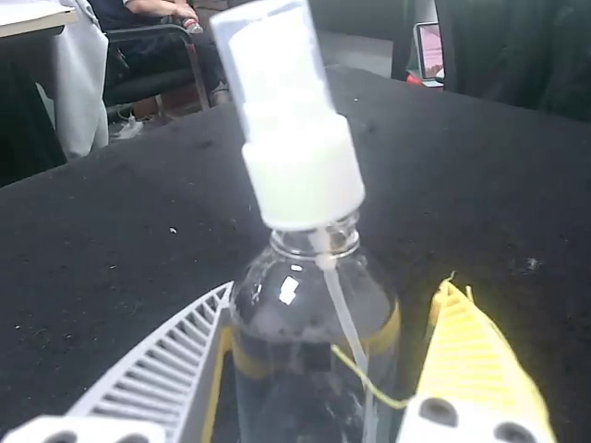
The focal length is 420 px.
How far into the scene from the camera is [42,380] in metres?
0.194

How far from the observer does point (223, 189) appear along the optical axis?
1.049 ft

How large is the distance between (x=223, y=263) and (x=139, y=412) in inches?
6.70

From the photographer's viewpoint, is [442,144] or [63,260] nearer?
[63,260]

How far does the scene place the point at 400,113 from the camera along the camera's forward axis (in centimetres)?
43.1

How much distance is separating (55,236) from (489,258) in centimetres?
27.7

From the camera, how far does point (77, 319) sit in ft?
0.724

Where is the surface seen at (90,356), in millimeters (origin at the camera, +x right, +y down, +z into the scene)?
(-94, 68, 203)

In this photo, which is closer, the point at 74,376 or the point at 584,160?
the point at 74,376

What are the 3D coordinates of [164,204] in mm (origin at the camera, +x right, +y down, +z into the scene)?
(-88, -8, 304)

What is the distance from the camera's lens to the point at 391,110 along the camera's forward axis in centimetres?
43.9

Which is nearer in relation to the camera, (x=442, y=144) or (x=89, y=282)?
(x=89, y=282)

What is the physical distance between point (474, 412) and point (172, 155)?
1.107ft

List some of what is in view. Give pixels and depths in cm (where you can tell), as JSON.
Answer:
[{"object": "clear plastic bottle", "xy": [306, 360]}, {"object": "chair", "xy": [152, 54]}, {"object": "black table", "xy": [480, 166], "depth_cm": 33.7}]

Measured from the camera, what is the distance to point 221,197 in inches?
12.23

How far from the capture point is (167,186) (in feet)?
1.064

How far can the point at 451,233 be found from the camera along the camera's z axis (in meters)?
0.270

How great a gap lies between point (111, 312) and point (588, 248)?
10.95 inches
